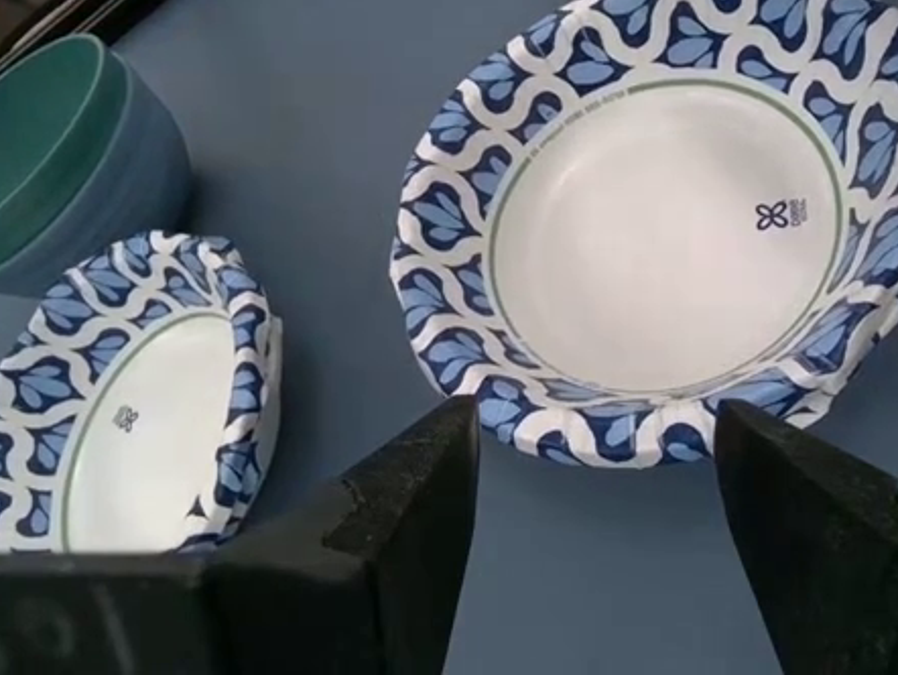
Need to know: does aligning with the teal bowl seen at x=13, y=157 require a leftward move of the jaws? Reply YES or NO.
YES
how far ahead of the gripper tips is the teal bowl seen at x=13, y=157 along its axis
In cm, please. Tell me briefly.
Estimated 30.2 cm.
